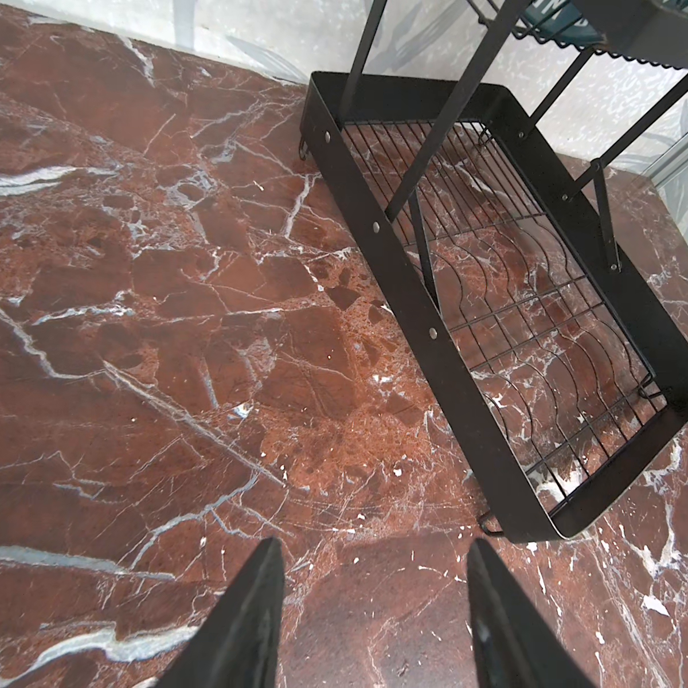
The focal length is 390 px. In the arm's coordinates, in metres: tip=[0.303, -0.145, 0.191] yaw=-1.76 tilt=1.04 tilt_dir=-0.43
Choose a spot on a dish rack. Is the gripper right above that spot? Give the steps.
Dish rack: pixel (429, 357)
Going straight down, the gripper lands at: (268, 573)
Gap right in the picture ≈ 0.097 m
Gap up in the picture ≈ 0.138 m
Picture right, in the arm's axes = (cos(yaw), sin(yaw)) = (cos(-1.76), sin(-1.76)) = (-0.188, -0.982)
Picture up, in the arm's axes = (-sin(yaw), cos(yaw)) = (0.982, -0.188)
Move = gap right * picture right + gap up * picture up = 0.097 * (-0.188, -0.982) + 0.138 * (0.982, -0.188) = (0.117, -0.121) m
Goal = tip + move = (0.303, -0.145) + (0.117, -0.121) = (0.420, -0.266) m
Length of the move = sqrt(0.117^2 + (-0.121)^2) = 0.168 m
Lined up (within 0.02 m)? 0.168 >= 0.02, so no
